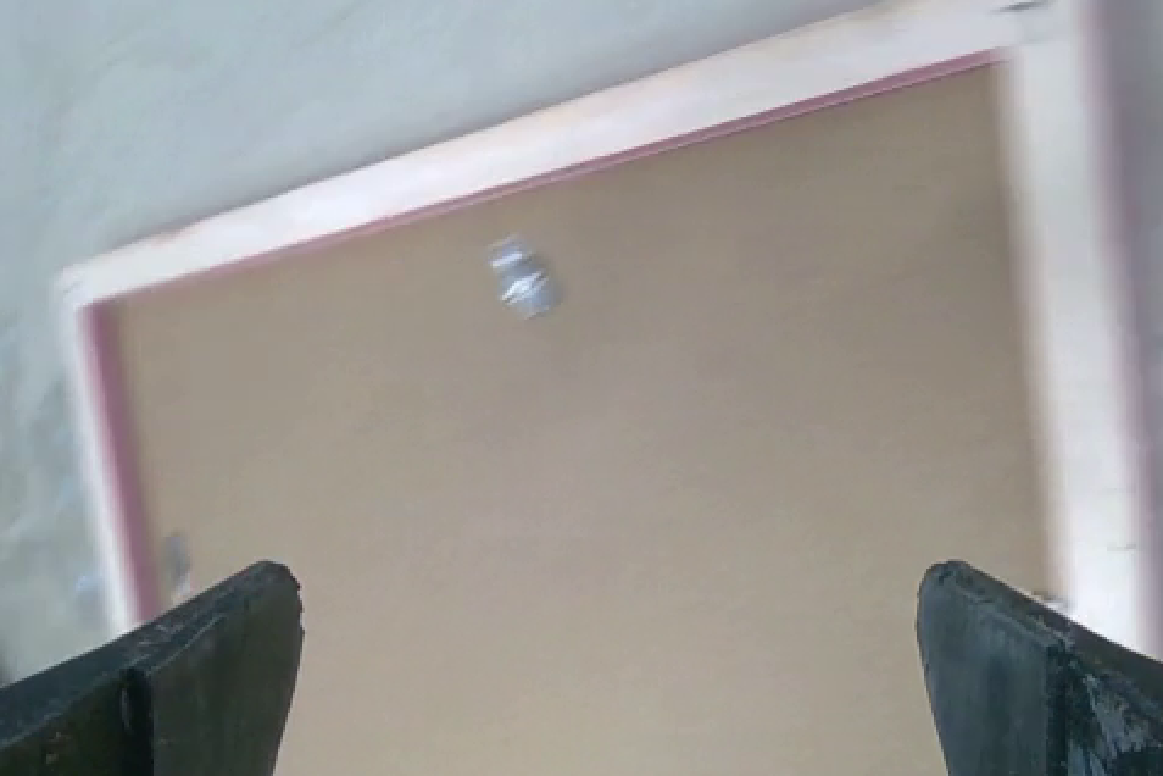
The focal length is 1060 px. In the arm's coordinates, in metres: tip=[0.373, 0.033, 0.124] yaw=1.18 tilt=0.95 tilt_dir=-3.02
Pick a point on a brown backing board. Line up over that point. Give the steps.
Brown backing board: at (610, 506)
Spot straight below the gripper: (889, 496)
Offset right in the image ~ -0.075 m
Offset up in the image ~ -0.007 m
Image right, in the arm's axes = (cos(yaw), sin(yaw)) = (cos(1.18), sin(1.18)) = (0.381, 0.925)
Image up, in the arm's axes = (-sin(yaw), cos(yaw)) = (-0.925, 0.381)
Move = offset right * image right + offset up * image up = -0.075 * (0.381, 0.925) + (-0.007) * (-0.925, 0.381) = (-0.022, -0.072) m
Goal = tip + move = (0.373, 0.033) + (-0.022, -0.072) = (0.351, -0.039) m
Length of the move = sqrt((-0.022)**2 + (-0.072)**2) = 0.075 m
Lined up before moving (within 0.02 m)? 0.075 >= 0.02, so no
